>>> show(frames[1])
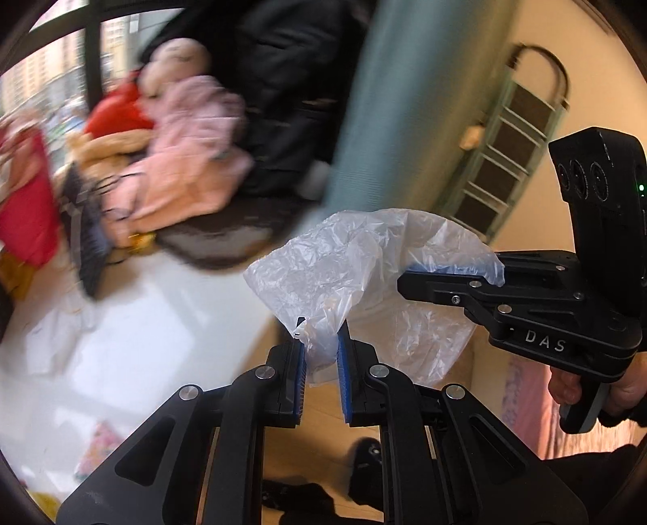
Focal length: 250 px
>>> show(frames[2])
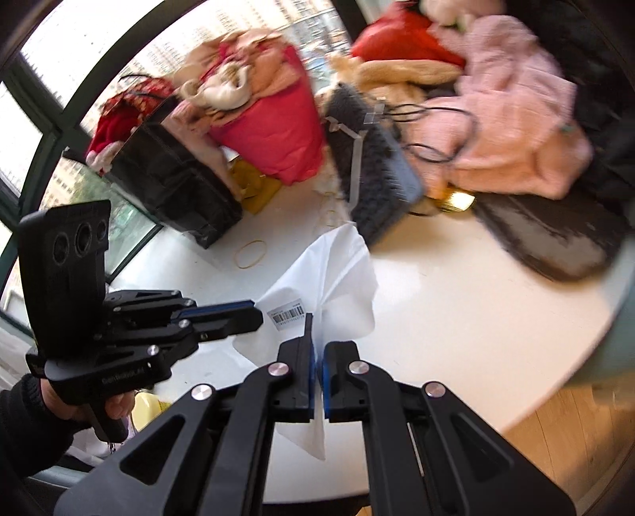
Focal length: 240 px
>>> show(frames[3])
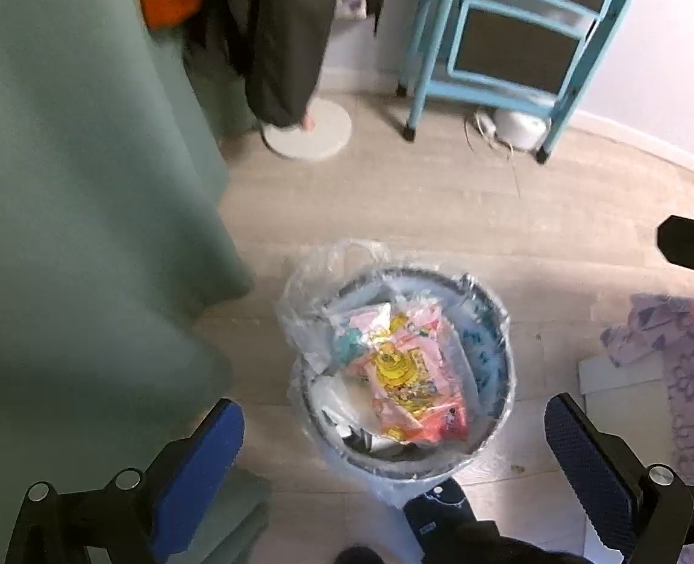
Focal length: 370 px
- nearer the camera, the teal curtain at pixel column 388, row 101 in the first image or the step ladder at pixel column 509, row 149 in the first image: The teal curtain.
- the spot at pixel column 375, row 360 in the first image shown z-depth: 9 centimeters.
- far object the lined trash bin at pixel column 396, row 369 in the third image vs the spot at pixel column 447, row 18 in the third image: The spot at pixel column 447, row 18 in the third image.
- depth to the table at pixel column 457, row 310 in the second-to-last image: 23 centimeters.
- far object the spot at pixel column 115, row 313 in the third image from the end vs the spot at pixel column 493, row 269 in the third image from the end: The spot at pixel column 115, row 313 in the third image from the end.
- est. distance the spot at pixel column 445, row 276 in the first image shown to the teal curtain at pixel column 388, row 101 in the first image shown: 18 centimeters.
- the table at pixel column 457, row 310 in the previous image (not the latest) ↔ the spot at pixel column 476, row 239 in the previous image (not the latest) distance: 10 centimeters.
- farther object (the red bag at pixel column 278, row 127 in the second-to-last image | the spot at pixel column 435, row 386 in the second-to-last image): The red bag at pixel column 278, row 127 in the second-to-last image.
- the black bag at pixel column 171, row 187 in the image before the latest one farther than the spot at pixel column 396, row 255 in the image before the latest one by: 9 centimeters.
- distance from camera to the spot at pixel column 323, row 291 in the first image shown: 13 centimeters.
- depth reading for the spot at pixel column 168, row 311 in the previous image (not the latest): 15 centimeters.
